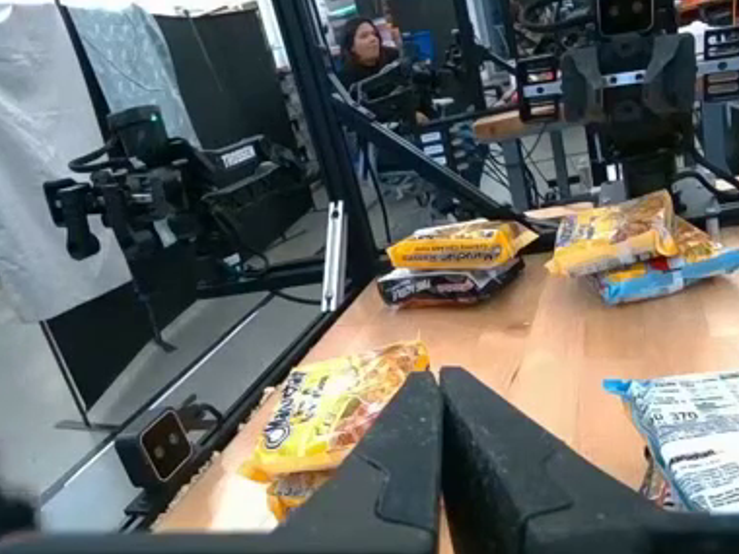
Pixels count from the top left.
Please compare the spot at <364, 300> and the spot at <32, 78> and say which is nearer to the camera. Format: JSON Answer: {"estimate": "spot at <364, 300>"}
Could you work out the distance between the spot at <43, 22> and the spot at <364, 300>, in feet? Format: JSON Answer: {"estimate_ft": 8.7}
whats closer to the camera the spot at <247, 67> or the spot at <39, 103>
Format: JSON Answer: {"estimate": "spot at <39, 103>"}
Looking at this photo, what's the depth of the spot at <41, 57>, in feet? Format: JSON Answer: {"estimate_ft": 8.8}
